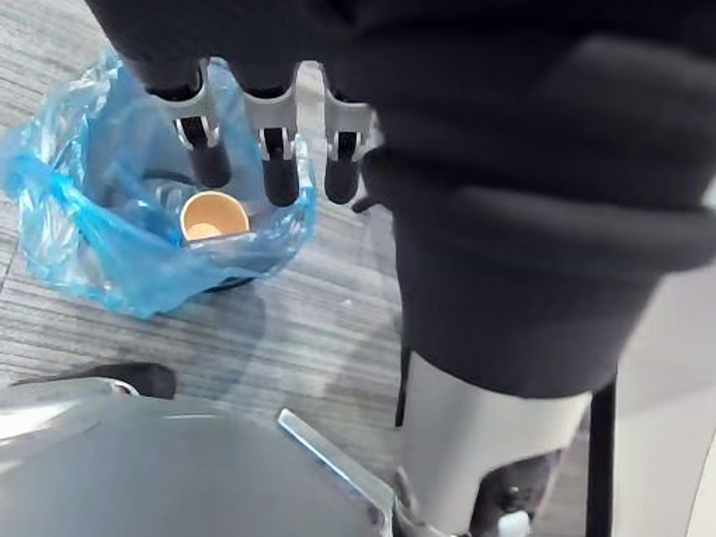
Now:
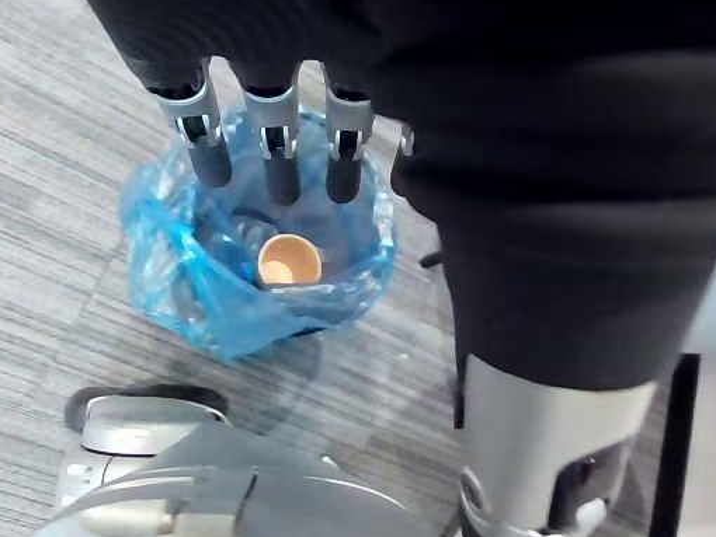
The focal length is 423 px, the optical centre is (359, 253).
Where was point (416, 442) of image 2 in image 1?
[370, 381]
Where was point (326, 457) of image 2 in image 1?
[285, 410]
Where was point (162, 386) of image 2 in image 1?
[101, 367]
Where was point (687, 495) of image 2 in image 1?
[617, 389]
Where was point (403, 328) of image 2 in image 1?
[345, 276]
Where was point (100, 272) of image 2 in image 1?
[8, 258]
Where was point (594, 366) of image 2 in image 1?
on the gripper
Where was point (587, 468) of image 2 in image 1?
on the gripper
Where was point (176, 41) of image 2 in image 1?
on the gripper
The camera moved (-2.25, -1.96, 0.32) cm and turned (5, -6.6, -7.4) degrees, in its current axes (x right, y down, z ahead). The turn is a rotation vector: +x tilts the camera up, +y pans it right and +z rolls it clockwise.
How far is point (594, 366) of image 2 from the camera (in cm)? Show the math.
In image 1: it moves with the camera, so can't triangulate
Estimated depth ≈ 7.5 cm
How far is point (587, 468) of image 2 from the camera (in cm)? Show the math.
In image 1: it moves with the camera, so can't triangulate
Estimated depth ≈ 10.0 cm
